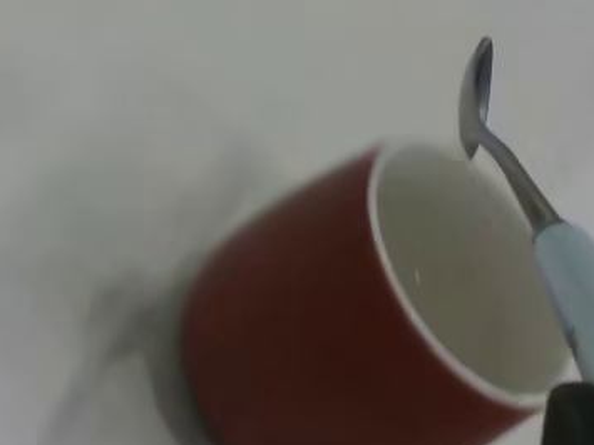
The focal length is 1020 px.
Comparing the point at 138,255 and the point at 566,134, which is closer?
the point at 138,255

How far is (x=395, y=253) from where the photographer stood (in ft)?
1.01

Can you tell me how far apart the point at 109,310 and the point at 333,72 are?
0.18 m

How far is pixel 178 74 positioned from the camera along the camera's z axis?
0.37m

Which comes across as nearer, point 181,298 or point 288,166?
point 181,298

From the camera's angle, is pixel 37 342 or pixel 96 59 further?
pixel 96 59

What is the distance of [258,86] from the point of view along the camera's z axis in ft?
1.31

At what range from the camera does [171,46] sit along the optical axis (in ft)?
1.24

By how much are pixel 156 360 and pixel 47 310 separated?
0.122 ft

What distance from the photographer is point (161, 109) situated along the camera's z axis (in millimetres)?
357

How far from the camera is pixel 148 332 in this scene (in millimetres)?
308

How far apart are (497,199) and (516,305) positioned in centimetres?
3.2

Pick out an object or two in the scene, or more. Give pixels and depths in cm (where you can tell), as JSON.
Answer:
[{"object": "red cup", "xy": [333, 350], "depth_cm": 26.0}, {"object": "spoon", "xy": [588, 306]}]

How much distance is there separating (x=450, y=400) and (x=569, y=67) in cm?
39.2

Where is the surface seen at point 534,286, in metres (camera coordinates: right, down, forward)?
(0.068, 0.018, 0.295)

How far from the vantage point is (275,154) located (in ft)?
1.27

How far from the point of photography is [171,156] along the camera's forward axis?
0.35 meters

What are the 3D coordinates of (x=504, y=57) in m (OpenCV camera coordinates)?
(0.111, -0.088, 0.553)
